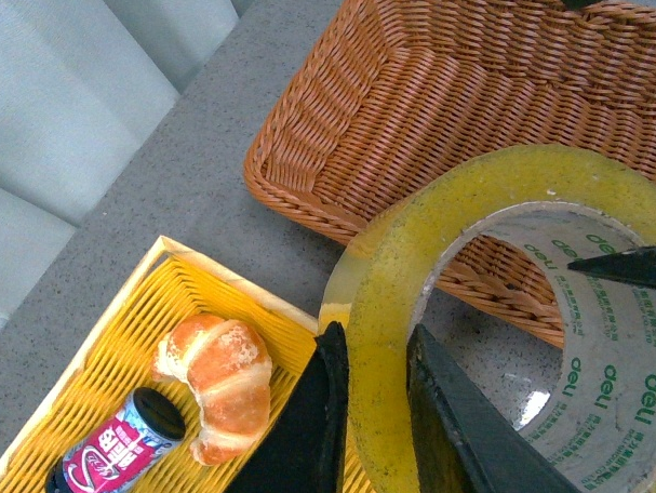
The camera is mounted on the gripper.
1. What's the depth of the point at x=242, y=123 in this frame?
41.8 cm
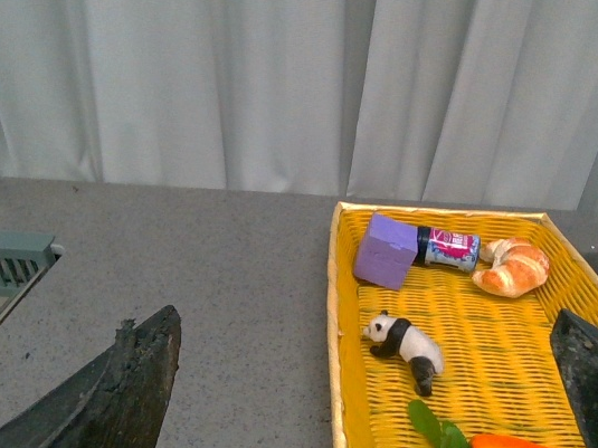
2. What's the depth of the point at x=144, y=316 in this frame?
49.0 cm
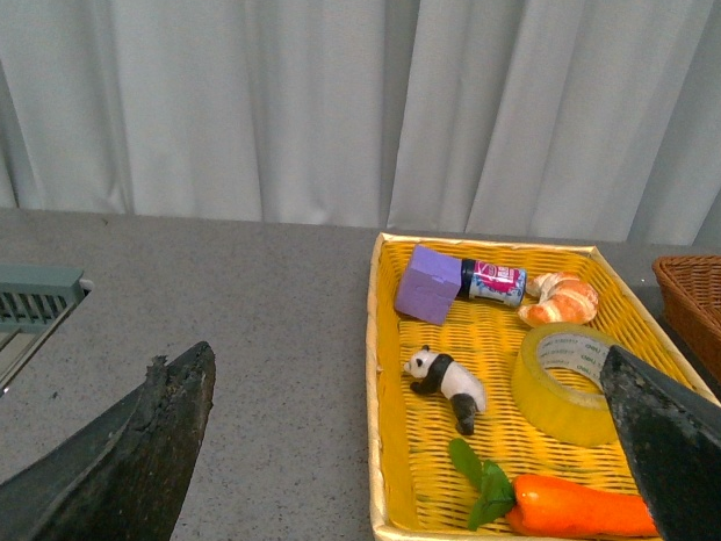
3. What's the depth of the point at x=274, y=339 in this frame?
51.0 cm
